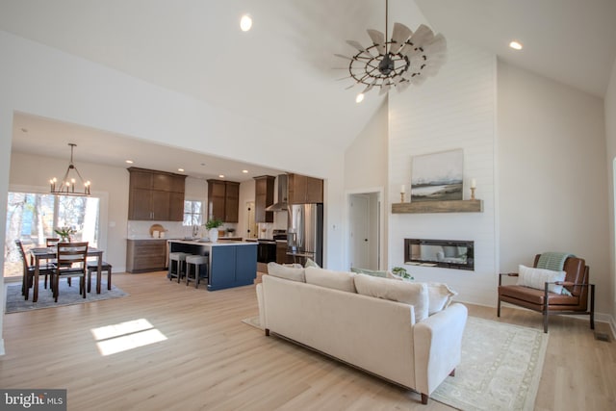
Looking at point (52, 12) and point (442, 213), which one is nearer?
point (52, 12)

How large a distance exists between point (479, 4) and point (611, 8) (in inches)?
52.1

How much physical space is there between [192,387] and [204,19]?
3.80 m

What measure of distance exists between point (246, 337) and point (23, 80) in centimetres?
346

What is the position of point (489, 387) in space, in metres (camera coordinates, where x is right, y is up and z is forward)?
(1.46, -1.46, 2.40)

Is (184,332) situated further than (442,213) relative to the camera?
No

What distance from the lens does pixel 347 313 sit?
2600 millimetres

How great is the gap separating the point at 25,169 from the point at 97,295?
381 centimetres

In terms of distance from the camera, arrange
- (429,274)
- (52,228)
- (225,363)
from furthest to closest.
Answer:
1. (52,228)
2. (429,274)
3. (225,363)

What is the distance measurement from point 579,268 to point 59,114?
6.41m

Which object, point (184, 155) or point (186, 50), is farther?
point (184, 155)

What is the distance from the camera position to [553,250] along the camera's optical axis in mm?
4488

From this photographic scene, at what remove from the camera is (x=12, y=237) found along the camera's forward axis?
6.61 m

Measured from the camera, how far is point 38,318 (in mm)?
3975

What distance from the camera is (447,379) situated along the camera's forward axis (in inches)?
99.2

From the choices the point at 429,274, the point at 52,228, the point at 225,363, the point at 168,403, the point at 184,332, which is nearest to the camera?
the point at 168,403

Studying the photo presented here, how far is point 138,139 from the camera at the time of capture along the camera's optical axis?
147 inches

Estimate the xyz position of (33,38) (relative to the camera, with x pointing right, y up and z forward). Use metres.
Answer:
(-2.72, 1.66, 2.95)

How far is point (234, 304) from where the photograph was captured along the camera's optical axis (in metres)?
4.76

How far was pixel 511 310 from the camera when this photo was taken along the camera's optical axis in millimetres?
4668

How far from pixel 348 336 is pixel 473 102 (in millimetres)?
4607

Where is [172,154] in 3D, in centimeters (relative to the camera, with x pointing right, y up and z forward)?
(-287, 108, 633)

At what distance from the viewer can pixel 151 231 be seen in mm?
8445
